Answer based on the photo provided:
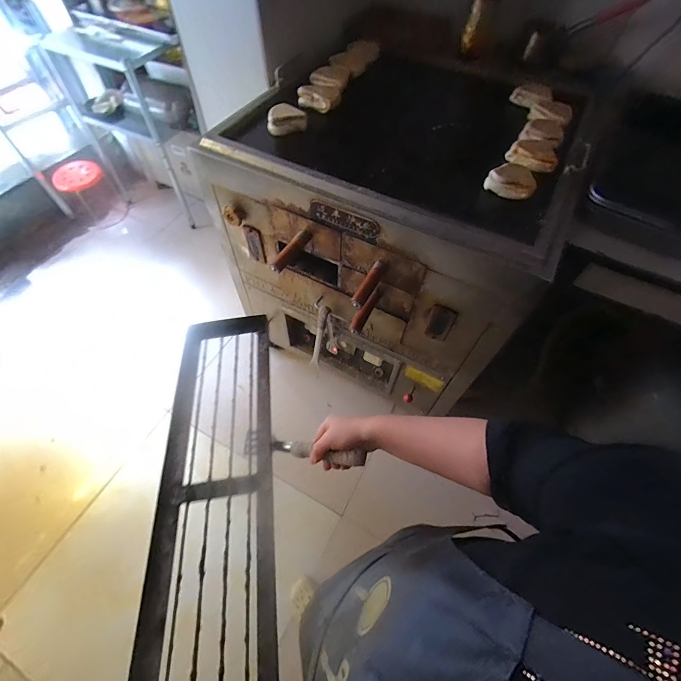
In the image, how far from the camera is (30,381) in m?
1.867

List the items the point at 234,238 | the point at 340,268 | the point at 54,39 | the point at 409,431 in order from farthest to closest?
the point at 54,39 > the point at 234,238 > the point at 340,268 > the point at 409,431

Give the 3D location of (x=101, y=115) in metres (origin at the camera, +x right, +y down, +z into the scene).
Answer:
(-1.226, -1.150, 1.799)

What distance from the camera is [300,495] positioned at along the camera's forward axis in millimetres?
1283

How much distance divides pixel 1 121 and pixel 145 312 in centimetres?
111.7

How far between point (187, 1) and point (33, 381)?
6.238 ft

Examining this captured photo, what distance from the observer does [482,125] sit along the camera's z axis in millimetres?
851

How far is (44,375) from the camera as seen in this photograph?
191.5cm

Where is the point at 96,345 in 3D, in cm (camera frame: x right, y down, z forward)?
(-143.9, 2.8, 207.4)

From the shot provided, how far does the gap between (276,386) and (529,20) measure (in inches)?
60.49

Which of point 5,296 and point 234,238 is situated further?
point 5,296

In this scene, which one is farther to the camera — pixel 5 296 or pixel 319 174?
pixel 5 296

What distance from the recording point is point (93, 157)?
2.098 metres

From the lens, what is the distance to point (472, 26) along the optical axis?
3.476 ft

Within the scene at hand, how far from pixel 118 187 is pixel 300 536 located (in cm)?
222.2

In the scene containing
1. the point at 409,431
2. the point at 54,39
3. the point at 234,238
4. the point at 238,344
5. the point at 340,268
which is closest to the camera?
the point at 409,431

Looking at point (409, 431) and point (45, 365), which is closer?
point (409, 431)

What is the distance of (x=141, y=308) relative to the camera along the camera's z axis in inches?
86.85

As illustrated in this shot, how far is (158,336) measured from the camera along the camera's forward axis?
226.5 centimetres

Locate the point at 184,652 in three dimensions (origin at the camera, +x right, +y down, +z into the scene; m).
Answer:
(-0.196, 0.391, 0.441)

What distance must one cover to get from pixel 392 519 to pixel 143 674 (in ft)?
3.059

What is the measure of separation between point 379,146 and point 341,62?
0.490 metres

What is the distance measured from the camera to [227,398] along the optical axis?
26.21 inches
